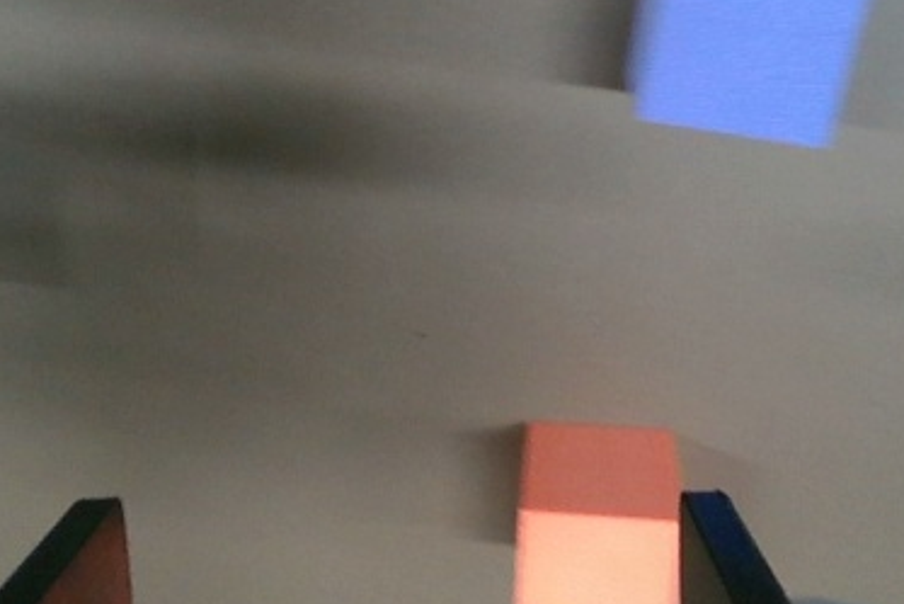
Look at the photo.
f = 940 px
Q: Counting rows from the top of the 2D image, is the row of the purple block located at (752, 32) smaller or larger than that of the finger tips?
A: The row number is smaller for the purple block located at (752, 32).
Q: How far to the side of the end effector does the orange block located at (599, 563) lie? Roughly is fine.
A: 6 cm to the right, approximately.
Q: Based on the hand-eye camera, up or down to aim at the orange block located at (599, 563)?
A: Should be down.
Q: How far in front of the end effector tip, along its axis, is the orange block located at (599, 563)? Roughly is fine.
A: Estimated 19 cm.
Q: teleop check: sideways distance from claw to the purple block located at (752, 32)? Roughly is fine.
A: Roughly 10 cm to the right for the purple block located at (752, 32).
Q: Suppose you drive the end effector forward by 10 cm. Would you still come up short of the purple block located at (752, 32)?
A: yes
